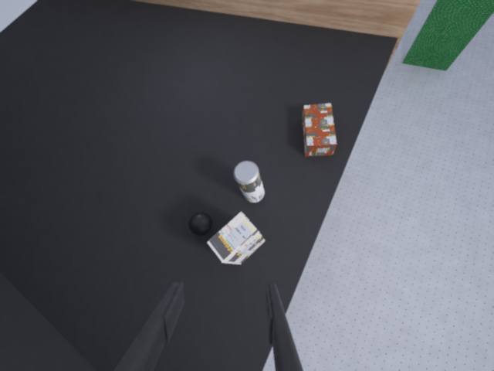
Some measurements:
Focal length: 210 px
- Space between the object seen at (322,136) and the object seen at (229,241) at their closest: 23.4 cm
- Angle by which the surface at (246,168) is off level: 0°
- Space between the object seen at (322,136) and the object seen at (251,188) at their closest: 14.3 cm
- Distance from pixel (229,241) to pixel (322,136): 34.4 cm
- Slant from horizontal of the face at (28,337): 90°
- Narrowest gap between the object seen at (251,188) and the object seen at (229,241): 6.2 cm
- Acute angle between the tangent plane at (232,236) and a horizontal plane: 0°
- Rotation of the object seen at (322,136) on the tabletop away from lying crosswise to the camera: 88°
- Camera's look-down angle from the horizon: 66°
